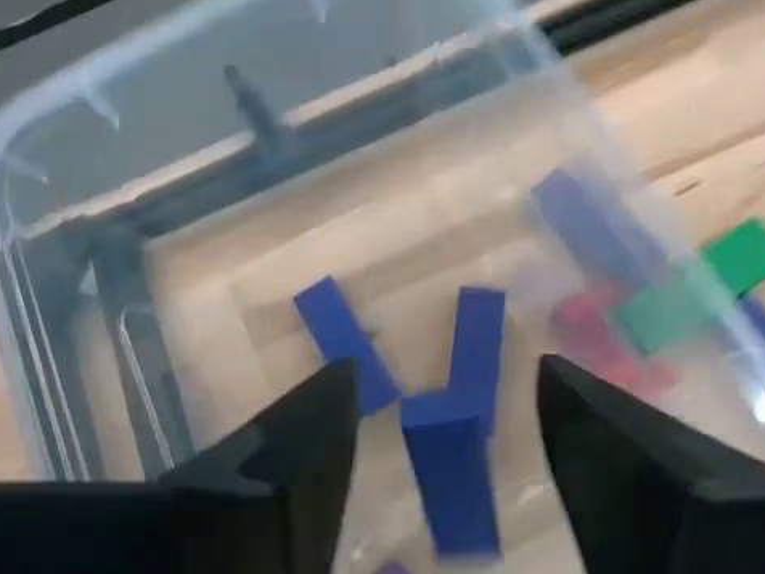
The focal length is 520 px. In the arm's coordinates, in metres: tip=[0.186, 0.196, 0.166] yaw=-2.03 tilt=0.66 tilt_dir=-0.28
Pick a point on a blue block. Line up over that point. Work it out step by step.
Blue block: pixel (322, 303)
Going straight down, the gripper lands at: (472, 423)
Error right in the image ~ -0.082 m
Error up in the image ~ 0.067 m
Image right, in the arm's axes = (cos(yaw), sin(yaw)) = (cos(-2.03), sin(-2.03)) = (-0.443, -0.896)
Image up, in the arm's axes = (-sin(yaw), cos(yaw)) = (0.896, -0.443)
Move = error right * image right + error up * image up = -0.082 * (-0.443, -0.896) + 0.067 * (0.896, -0.443) = (0.096, 0.044) m
Goal = tip + move = (0.186, 0.196) + (0.096, 0.044) = (0.282, 0.240) m
Length of the move = sqrt(0.096**2 + 0.044**2) = 0.106 m
Lined up before the move (within 0.02 m)? 0.106 >= 0.02, so no
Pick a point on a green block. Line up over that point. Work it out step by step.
Green block: pixel (670, 309)
Going straight down, the gripper lands at: (472, 423)
Error right in the image ~ 0.105 m
Error up in the image ~ 0.055 m
Image right, in the arm's axes = (cos(yaw), sin(yaw)) = (cos(-2.03), sin(-2.03)) = (-0.443, -0.896)
Image up, in the arm's axes = (-sin(yaw), cos(yaw)) = (0.896, -0.443)
Move = error right * image right + error up * image up = 0.105 * (-0.443, -0.896) + 0.055 * (0.896, -0.443) = (0.003, -0.118) m
Goal = tip + move = (0.186, 0.196) + (0.003, -0.118) = (0.189, 0.078) m
Length of the move = sqrt(0.003**2 + (-0.118)**2) = 0.118 m
Lined up before the move (within 0.02 m)? 0.118 >= 0.02, so no
